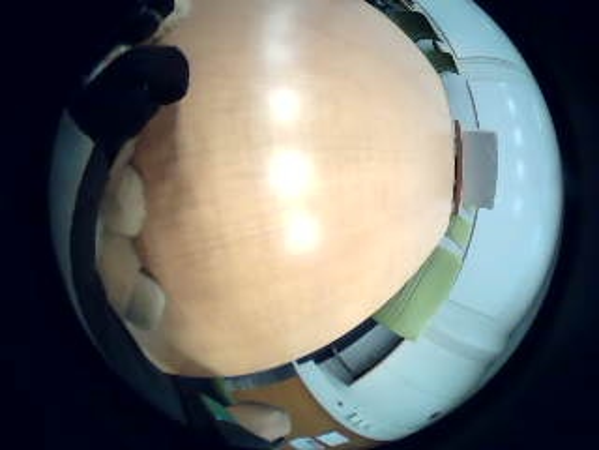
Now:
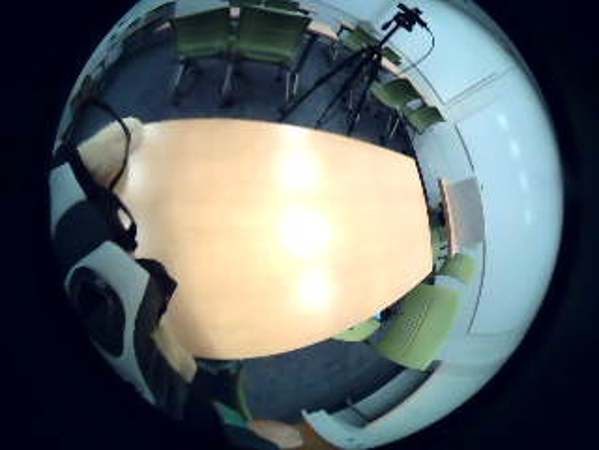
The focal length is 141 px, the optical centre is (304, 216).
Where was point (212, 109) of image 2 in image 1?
out of view
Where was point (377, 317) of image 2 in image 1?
hidden
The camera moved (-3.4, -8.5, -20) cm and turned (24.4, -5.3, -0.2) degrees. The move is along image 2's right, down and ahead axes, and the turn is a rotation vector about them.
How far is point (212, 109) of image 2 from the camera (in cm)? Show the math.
Same point in image 1: out of view, so can't triangulate
Estimated depth ≈ 86.9 cm
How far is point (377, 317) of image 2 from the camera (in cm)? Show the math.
Same point in image 1: hidden, so can't triangulate
Estimated depth ≈ 62.5 cm
